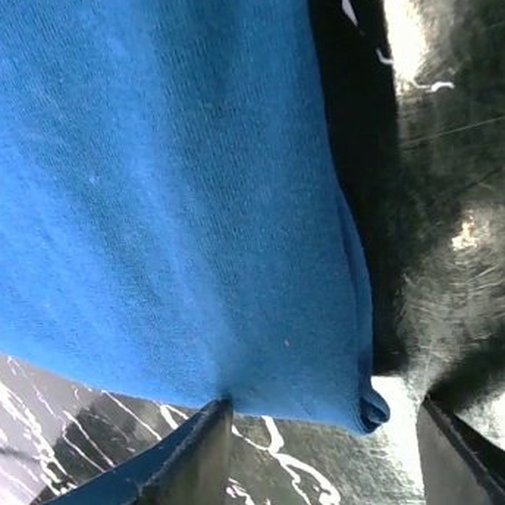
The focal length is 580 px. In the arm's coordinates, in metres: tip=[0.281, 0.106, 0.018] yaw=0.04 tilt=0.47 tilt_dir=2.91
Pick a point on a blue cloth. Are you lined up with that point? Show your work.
Blue cloth: pixel (97, 195)
Where the gripper would land: (323, 412)
Offset right in the image ≈ -0.044 m
Offset up in the image ≈ 0.059 m
Image right, in the arm's axes = (cos(yaw), sin(yaw)) = (cos(0.04), sin(0.04)) = (0.999, 0.040)
Image up, in the arm's axes = (-sin(yaw), cos(yaw)) = (-0.040, 0.999)
Move = offset right · image right + offset up · image up = -0.044 · (0.999, 0.040) + 0.059 · (-0.040, 0.999) = (-0.046, 0.057) m
Target = tip + move = (0.281, 0.106) + (-0.046, 0.057) = (0.235, 0.163) m
Length of the move = √((-0.046)² + 0.057²) = 0.073 m
Lined up (within 0.02 m)? 0.073 ≥ 0.02, so no
